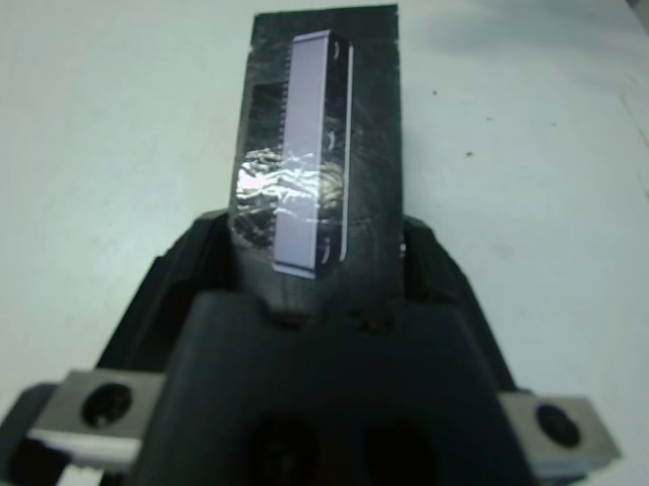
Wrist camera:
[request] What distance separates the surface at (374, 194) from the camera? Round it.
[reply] Approx. 9 cm.
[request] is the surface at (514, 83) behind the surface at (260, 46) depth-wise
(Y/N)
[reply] Y.
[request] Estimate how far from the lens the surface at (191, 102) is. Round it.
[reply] Approx. 16 cm.
